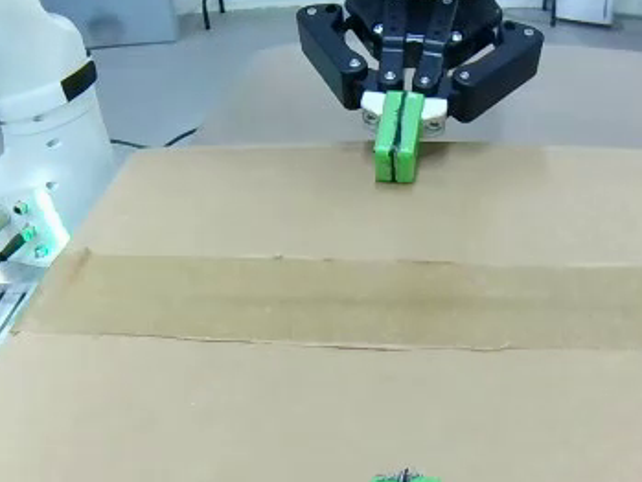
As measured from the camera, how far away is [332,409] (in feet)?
0.627

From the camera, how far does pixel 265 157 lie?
331 millimetres

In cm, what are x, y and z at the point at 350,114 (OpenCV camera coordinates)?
(2.6, -11.7, 61.3)

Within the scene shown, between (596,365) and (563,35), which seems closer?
(596,365)

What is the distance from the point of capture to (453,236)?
263mm

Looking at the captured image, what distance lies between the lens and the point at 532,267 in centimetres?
24.2

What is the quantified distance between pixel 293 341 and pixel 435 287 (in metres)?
0.056

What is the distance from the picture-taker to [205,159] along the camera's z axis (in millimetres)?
336

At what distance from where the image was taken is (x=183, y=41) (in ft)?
11.857

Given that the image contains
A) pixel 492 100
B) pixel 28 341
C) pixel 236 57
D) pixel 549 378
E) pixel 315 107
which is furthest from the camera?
pixel 236 57

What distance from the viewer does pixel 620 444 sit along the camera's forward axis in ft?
0.548

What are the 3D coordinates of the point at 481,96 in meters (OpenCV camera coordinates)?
(0.074, -0.069, 0.306)

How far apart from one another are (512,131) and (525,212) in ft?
1.021

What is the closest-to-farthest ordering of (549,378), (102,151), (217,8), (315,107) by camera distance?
(549,378), (315,107), (102,151), (217,8)

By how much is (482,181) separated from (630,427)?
0.146 m

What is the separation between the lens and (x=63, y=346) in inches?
8.69

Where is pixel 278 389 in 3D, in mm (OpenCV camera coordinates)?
(-13, 44, 199)

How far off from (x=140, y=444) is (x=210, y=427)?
2.0 cm

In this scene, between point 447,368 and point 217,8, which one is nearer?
point 447,368

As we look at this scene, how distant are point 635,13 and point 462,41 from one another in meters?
3.928

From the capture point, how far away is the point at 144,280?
0.255 metres

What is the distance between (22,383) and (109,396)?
32 mm

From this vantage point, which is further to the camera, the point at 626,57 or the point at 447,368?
the point at 626,57
